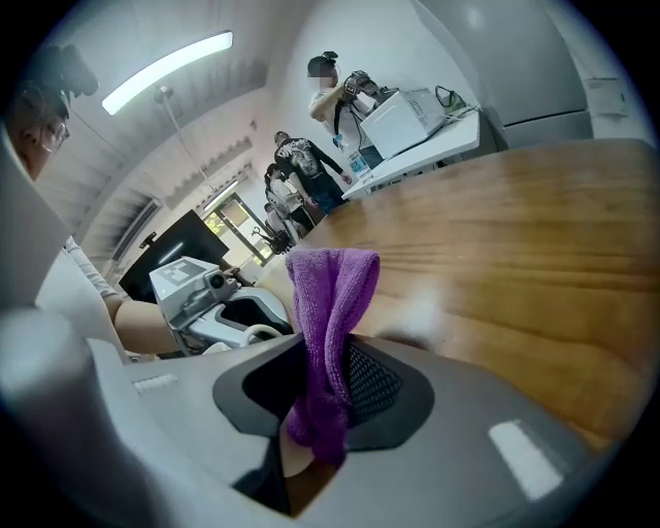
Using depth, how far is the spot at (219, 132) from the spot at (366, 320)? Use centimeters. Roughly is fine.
about 394 centimeters
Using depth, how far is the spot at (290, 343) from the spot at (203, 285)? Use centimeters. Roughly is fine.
about 17 centimeters
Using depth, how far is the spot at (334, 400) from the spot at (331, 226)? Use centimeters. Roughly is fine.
about 49 centimeters
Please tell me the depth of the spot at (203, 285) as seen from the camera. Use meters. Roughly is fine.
about 0.17 meters
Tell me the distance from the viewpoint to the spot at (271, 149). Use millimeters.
about 2825 millimeters
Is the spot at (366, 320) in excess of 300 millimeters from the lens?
no
